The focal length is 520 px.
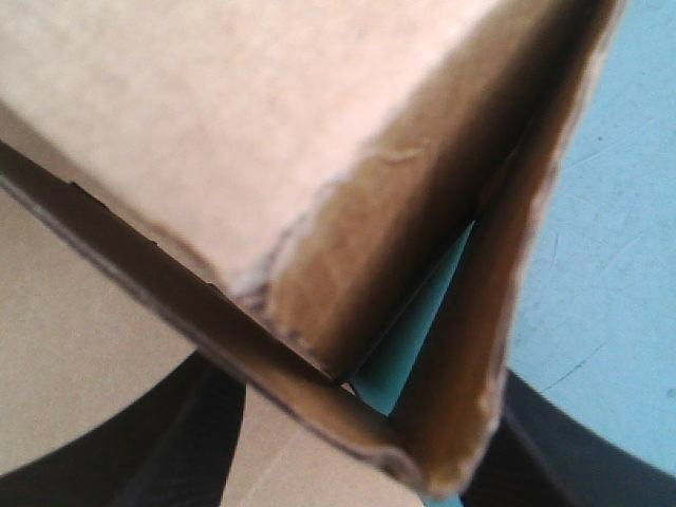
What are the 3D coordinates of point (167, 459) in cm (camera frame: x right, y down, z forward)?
(-2.3, 3.1, 7.2)

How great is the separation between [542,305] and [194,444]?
190 millimetres

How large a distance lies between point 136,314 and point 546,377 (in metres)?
0.196

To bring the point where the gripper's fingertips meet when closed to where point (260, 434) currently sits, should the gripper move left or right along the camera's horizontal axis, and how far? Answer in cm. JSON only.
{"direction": "left", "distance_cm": 3.7}

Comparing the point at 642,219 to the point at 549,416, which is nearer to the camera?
the point at 549,416

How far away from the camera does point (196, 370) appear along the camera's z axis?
97 millimetres

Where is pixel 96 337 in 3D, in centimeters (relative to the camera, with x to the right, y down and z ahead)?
(-12.0, 5.4, 26.4)

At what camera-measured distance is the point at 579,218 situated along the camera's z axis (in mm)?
243

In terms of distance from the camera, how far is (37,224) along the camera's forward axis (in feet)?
0.930

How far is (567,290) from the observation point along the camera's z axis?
23.7 cm

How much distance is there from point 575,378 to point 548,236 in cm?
6.4

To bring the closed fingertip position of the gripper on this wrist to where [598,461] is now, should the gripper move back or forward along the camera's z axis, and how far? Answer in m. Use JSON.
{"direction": "back", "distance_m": 0.051}

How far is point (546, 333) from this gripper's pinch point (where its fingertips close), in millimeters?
145

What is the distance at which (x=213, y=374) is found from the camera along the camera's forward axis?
97 millimetres

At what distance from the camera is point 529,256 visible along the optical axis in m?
0.241

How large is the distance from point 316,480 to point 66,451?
0.184m

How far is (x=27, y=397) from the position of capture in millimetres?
262

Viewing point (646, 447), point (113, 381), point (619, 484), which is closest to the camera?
point (619, 484)

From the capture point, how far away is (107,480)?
6.4 centimetres

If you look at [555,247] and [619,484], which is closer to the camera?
[619,484]

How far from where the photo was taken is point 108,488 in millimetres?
61

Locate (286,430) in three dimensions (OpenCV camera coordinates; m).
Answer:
(-0.023, 0.092, 0.240)

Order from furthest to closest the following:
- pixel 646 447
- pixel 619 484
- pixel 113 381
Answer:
1. pixel 113 381
2. pixel 646 447
3. pixel 619 484

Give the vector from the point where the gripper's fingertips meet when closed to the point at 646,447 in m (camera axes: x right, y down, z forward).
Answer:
(0.128, 0.059, 0.097)

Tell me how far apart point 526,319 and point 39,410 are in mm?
238

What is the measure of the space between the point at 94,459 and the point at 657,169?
25.6cm
